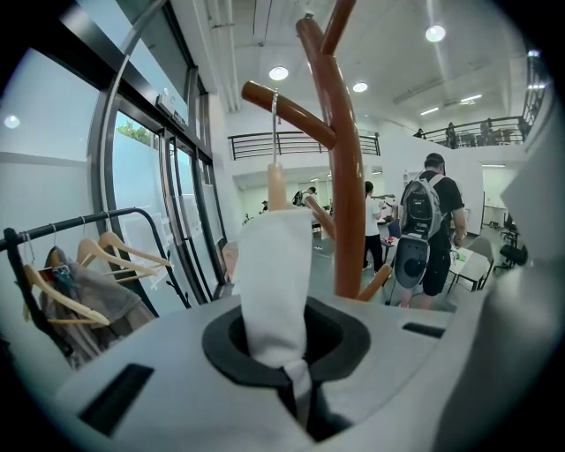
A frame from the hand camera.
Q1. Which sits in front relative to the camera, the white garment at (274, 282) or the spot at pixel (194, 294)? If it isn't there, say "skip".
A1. the white garment at (274, 282)

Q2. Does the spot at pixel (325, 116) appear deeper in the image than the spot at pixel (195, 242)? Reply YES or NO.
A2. NO

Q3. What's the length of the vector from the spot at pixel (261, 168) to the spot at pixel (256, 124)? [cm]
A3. roughly 155 cm

